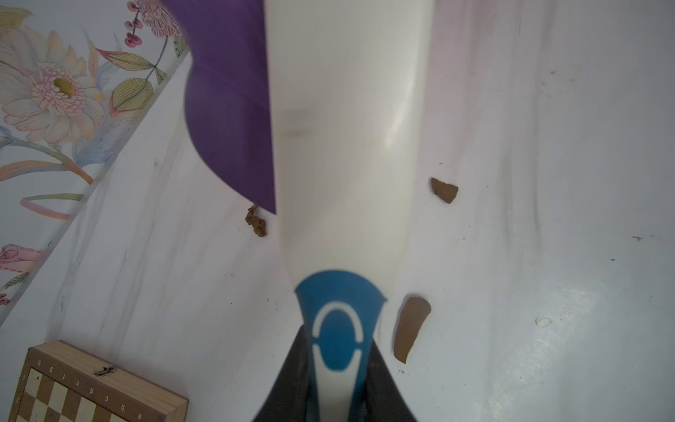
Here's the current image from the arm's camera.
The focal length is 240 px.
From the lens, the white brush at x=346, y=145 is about 0.051 metres away.
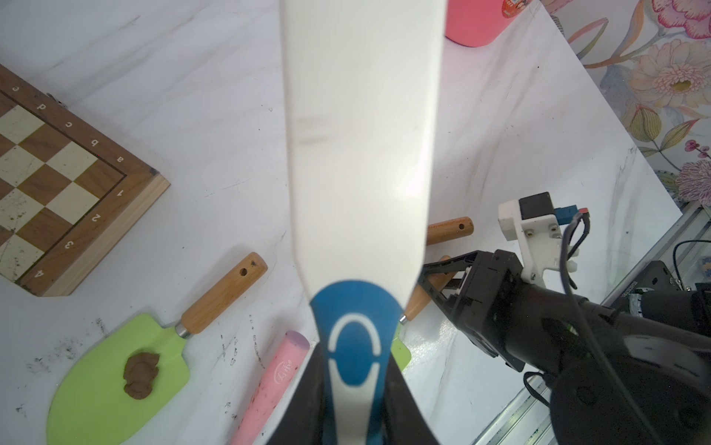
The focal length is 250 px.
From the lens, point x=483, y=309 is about 0.191 metres away.
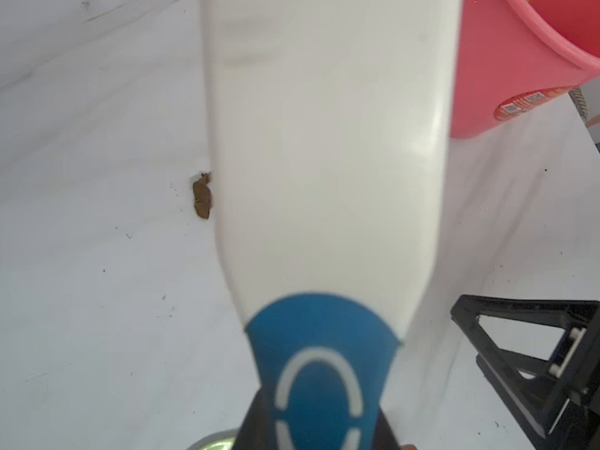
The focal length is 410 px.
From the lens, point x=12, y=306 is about 0.287 metres away.
